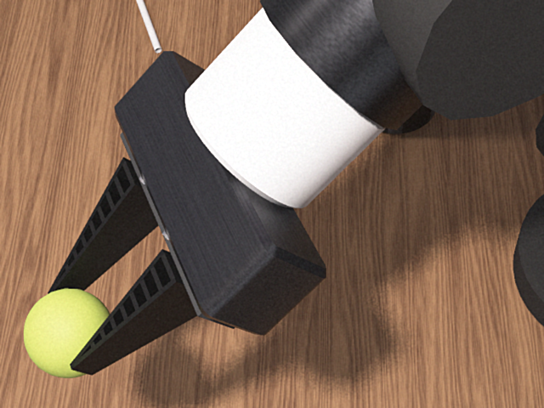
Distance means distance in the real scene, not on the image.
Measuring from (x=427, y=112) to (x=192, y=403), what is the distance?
0.927 feet

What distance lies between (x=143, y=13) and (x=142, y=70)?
0.195 ft

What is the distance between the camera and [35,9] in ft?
2.942

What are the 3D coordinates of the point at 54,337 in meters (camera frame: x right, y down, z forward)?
(-0.093, 0.057, 0.443)

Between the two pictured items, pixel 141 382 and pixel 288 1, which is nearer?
pixel 288 1

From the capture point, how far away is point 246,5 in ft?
2.909

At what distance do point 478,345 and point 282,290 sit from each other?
1.149 feet

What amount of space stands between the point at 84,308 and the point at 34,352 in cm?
2.9

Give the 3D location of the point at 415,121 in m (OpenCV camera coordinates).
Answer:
(0.109, -0.063, 0.789)

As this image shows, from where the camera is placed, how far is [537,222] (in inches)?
28.17

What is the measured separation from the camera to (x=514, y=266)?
2.380 ft

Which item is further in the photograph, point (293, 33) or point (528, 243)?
point (528, 243)

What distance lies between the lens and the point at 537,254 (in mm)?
702

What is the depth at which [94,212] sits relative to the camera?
0.462m

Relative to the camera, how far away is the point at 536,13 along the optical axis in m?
0.357

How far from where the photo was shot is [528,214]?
2.370 ft

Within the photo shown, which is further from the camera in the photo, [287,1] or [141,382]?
[141,382]
